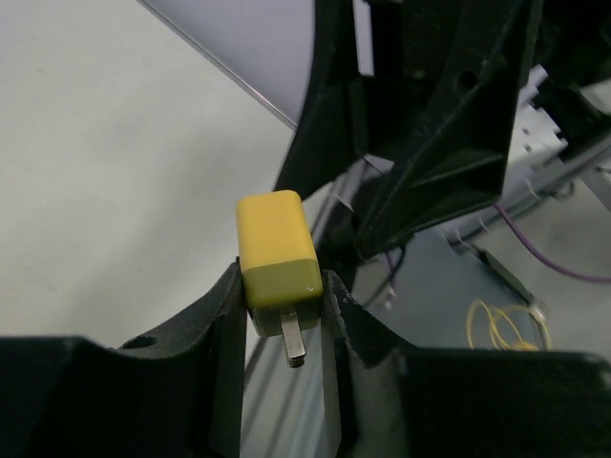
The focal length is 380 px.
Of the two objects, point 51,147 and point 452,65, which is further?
point 51,147

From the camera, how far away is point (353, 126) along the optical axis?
215 mm

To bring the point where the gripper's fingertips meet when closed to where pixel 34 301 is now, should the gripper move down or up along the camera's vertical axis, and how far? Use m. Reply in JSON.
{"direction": "down", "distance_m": 0.038}

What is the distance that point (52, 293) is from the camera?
303 millimetres

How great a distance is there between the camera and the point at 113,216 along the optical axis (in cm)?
37.2

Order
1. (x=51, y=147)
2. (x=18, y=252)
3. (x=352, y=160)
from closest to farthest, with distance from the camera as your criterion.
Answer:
(x=352, y=160), (x=18, y=252), (x=51, y=147)

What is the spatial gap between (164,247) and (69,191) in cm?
10.4

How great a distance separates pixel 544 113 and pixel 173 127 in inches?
18.45

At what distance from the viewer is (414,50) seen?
18.1cm

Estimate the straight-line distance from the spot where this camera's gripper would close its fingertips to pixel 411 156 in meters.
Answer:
0.070

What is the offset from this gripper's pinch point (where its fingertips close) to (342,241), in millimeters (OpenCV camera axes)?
(58, -4, 358)

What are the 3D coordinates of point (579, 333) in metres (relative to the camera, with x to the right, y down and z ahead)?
(0.672, 0.249, 0.900)

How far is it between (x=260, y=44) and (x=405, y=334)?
0.561 metres

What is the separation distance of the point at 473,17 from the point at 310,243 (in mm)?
106

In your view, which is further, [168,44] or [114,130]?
[168,44]

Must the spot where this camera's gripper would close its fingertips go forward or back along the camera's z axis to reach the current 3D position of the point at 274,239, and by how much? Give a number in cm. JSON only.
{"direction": "back", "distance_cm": 2.2}

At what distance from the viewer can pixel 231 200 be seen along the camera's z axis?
0.482 meters

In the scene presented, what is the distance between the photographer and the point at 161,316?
0.347 meters

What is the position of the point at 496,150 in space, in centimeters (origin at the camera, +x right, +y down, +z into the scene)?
(8.8, -3.7, 16.9)

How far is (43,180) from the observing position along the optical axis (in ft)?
1.151

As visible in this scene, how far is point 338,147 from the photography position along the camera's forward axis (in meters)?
0.213

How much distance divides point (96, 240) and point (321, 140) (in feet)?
0.846

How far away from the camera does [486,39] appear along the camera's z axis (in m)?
0.138

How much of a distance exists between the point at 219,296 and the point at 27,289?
27.4 cm

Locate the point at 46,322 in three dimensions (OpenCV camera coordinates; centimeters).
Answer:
(-20.2, 7.1, 29.0)

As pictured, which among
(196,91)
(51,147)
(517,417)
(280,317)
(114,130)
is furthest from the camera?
(196,91)

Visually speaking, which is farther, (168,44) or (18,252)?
(168,44)
